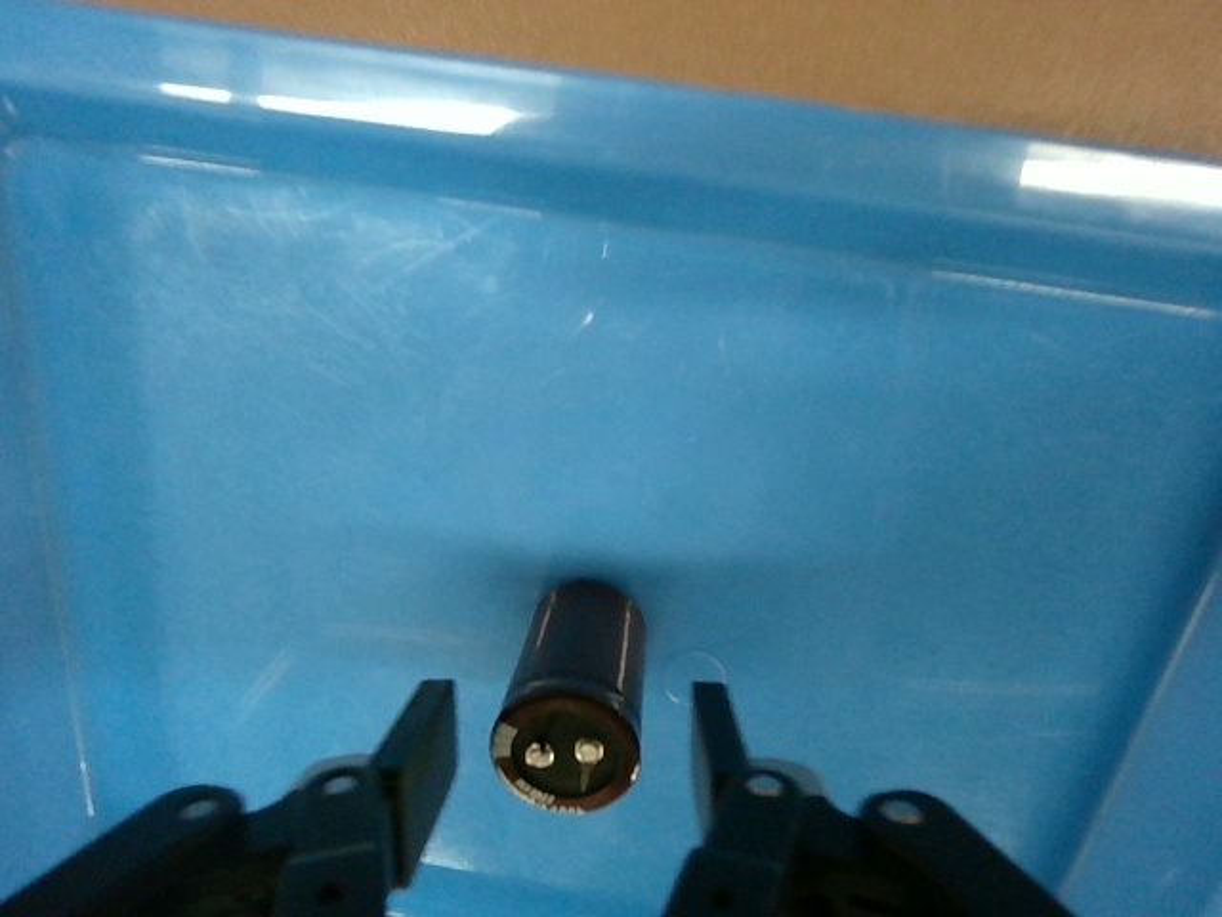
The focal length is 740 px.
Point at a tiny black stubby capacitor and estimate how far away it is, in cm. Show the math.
Location: (569, 696)
Edge pixels: (507, 693), (642, 698)
Span in pixels = sqrt((642 - 507)^2 + (698 - 693)^2) = 135 px
Actual span ≈ 2.7 cm
Depth = focal length * actual span / span in pixels = 740 * 2.7 / 135 = 14.8 cm
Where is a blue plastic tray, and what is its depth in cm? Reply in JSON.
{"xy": [802, 249], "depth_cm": 15.6}
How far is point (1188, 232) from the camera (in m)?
0.14
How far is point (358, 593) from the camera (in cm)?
19.3
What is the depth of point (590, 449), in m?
0.17
